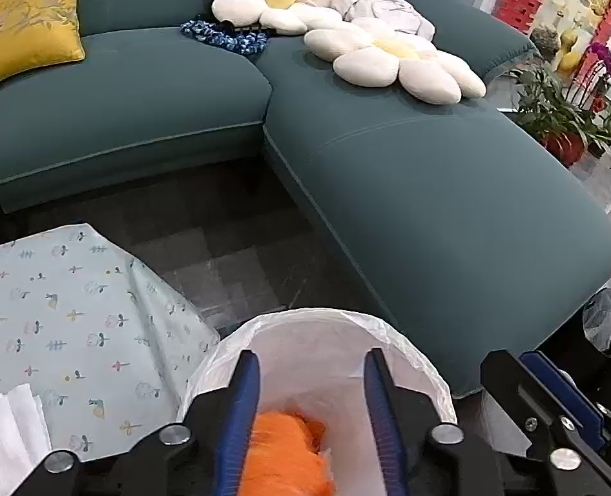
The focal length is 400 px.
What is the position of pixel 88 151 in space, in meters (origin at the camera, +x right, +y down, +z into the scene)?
(-0.449, -0.202, 0.719)

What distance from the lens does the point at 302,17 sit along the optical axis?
1125 millimetres

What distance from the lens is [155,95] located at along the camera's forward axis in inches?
30.34

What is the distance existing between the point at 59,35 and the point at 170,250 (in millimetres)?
635

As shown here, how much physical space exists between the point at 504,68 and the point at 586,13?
1289 millimetres

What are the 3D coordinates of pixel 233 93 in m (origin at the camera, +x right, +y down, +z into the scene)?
(-0.165, -0.356, 0.855)

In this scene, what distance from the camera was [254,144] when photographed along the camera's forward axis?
3.137 ft

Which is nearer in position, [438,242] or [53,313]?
[53,313]

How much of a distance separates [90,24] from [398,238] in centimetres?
106.7

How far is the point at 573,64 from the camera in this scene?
190.9cm

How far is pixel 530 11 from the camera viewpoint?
1.428 m

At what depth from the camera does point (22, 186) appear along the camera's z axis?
67.6 cm

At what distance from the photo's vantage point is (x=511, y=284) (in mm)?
592

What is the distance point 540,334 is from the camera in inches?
24.25

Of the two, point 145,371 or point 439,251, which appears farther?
point 439,251

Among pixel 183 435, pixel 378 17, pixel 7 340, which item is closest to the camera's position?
pixel 183 435

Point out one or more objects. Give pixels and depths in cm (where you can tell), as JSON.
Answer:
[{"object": "orange plastic bag", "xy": [286, 466]}, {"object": "teal L-shaped sofa", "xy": [191, 109], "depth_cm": 80.8}, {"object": "white-lined trash bin", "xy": [411, 352], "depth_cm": 39.6}]

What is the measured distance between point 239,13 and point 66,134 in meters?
0.692
